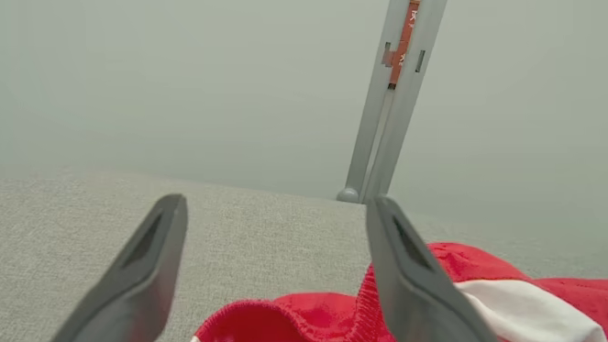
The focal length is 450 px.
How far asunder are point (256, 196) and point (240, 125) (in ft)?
1.030

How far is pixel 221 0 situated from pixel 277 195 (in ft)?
1.187

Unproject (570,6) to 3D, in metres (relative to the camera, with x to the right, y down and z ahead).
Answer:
(0.407, -0.251, 0.721)

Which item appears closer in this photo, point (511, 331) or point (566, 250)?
point (511, 331)

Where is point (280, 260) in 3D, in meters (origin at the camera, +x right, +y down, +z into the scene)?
(-0.019, 0.072, 0.357)

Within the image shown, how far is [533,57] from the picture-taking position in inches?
29.48

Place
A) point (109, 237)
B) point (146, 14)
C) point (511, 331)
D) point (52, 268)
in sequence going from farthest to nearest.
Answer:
1. point (146, 14)
2. point (109, 237)
3. point (52, 268)
4. point (511, 331)

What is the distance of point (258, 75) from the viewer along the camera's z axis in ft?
2.400

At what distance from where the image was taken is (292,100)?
75.3cm

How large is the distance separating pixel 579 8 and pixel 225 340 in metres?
0.747

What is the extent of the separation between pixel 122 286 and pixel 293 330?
0.192 metres

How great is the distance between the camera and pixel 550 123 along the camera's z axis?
79.7 cm

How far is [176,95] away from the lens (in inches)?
28.86

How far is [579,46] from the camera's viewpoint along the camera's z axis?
74.8 cm

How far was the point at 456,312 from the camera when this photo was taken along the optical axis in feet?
0.257

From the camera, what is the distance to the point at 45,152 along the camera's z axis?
749mm

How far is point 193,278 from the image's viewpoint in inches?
12.55

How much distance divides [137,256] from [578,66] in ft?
2.779

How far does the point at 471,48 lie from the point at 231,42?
379mm

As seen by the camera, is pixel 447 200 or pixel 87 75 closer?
pixel 87 75

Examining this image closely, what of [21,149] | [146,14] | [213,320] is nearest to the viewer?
[213,320]

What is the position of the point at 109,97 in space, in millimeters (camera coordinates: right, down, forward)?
(-324, -124, 724)

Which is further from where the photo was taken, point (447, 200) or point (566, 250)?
point (447, 200)
